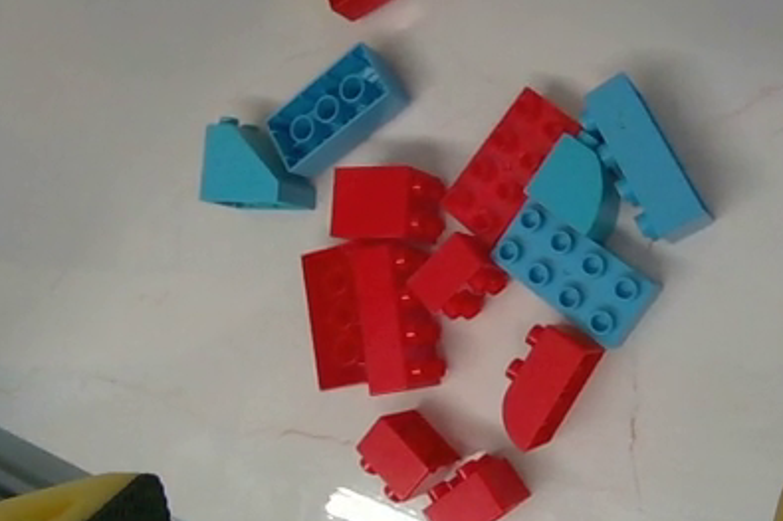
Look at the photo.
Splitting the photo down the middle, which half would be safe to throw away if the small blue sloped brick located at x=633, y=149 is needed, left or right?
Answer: left
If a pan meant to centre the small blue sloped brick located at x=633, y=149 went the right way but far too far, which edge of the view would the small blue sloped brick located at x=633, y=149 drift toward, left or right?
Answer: left
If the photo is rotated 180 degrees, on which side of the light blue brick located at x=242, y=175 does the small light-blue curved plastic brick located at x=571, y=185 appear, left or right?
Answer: left
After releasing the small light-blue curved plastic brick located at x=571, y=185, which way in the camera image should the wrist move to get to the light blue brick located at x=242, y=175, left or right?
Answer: left
